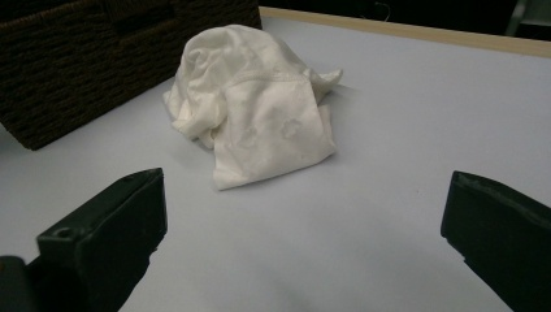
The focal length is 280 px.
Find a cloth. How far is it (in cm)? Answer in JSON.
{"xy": [254, 103], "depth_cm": 22.2}
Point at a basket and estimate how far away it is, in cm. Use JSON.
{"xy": [98, 59], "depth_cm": 32.7}
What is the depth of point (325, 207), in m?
0.21
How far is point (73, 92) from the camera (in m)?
0.32
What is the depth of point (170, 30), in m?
0.38
